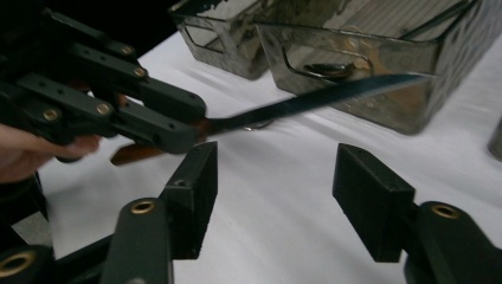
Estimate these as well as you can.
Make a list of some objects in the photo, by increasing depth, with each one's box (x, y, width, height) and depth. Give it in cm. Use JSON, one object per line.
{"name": "metal mesh basket", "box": [256, 0, 246, 134], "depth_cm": 19.8}
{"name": "metal spoon", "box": [303, 63, 53, 17], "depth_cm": 19.9}
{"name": "metal mesh basket", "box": [169, 0, 99, 79], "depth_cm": 27.9}

